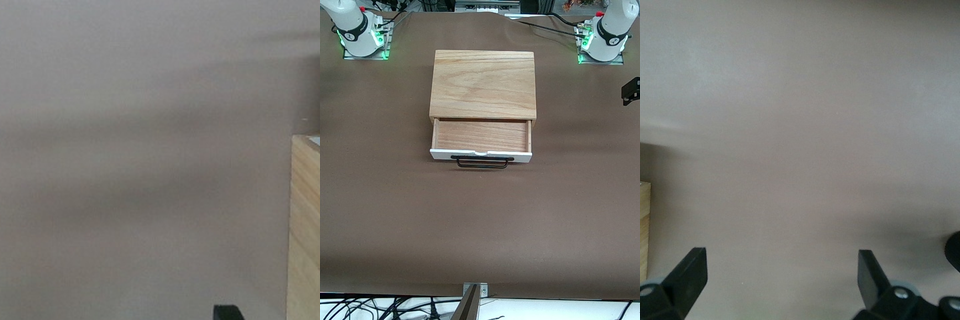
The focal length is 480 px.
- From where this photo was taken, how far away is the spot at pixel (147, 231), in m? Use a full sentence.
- The spot at pixel (147, 231) appears at a camera distance of 0.595 m.
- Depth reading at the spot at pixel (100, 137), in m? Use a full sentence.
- In this image, the depth of the spot at pixel (100, 137) is roughly 0.552 m.
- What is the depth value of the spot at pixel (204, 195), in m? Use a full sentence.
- In camera coordinates, the spot at pixel (204, 195) has a depth of 0.589 m.
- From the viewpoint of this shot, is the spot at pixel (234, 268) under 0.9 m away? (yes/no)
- Yes
